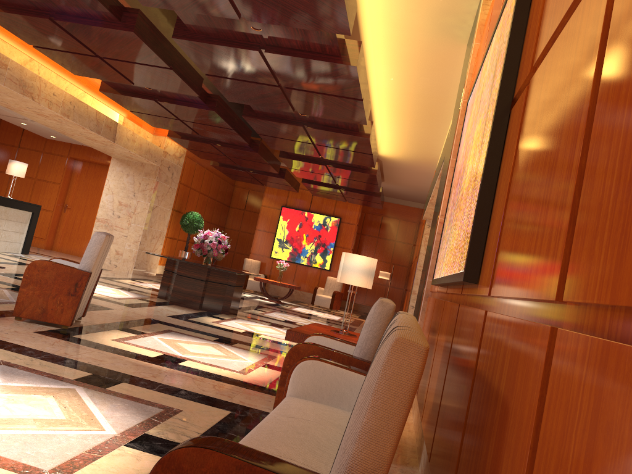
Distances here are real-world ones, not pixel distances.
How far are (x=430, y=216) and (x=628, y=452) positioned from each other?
37.6 ft

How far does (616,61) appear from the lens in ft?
3.24

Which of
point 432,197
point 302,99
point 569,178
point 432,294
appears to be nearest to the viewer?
point 569,178

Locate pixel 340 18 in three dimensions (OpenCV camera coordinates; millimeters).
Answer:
(217, -1755, 4873)

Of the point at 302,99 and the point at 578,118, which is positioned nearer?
the point at 578,118

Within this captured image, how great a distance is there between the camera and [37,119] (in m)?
10.6

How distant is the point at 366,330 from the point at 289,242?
14.2 meters

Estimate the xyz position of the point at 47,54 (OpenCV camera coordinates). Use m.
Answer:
(-3.92, -2.35, 7.98)

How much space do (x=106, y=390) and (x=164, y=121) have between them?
8.10 meters

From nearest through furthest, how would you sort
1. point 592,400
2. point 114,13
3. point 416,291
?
point 592,400, point 114,13, point 416,291

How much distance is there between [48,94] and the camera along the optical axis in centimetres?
918

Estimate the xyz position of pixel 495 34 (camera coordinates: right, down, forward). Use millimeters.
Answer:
(976, -978, 2967)

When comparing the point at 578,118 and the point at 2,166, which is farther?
the point at 2,166

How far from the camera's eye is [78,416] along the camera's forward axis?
2.96 m

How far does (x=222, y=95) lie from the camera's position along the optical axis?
1137 centimetres

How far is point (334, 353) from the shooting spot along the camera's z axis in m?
3.37

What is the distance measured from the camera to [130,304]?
788 centimetres

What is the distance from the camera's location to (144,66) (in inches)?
298

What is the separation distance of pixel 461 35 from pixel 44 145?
13106mm

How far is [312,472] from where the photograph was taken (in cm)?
132

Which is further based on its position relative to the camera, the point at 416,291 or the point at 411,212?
the point at 411,212

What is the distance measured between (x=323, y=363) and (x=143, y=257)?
38.2 ft

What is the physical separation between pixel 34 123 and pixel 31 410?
1125 centimetres
